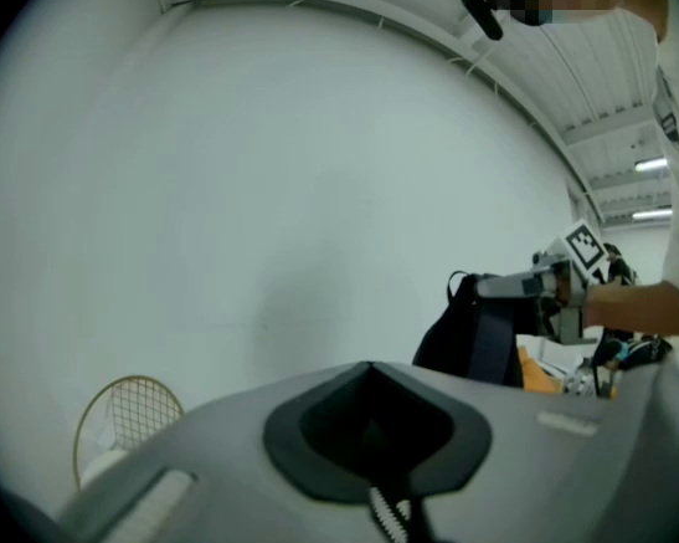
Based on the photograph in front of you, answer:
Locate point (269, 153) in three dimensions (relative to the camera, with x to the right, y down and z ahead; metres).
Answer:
(-0.260, -0.427, 0.607)

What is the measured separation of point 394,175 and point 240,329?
82.5 centimetres

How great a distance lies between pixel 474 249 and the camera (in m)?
0.829

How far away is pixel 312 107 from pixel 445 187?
0.719m

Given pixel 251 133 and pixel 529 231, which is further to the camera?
pixel 529 231

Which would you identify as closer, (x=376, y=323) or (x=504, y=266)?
(x=376, y=323)

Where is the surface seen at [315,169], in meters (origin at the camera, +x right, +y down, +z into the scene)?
(-0.093, -0.376, 0.647)

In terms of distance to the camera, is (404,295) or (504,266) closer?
(404,295)

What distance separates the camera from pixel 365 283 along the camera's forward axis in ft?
2.205

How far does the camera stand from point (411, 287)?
2.360 feet

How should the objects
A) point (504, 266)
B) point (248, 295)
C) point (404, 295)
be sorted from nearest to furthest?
1. point (248, 295)
2. point (404, 295)
3. point (504, 266)

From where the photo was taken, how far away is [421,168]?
770mm

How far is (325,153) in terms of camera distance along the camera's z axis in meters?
0.659

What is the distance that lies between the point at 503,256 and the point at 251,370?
1.392 m

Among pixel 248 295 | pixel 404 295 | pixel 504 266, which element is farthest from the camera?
pixel 504 266

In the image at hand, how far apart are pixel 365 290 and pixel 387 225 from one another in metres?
0.268

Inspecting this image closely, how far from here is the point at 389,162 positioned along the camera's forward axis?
72.5cm

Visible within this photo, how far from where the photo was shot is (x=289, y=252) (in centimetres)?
61.5

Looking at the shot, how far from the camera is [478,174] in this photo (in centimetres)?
88.0

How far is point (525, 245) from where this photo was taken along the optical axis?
979mm

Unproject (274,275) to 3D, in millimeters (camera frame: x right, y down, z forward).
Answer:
(-210, 12, 600)

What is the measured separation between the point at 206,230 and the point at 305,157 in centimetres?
43.0

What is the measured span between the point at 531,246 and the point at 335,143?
1554mm
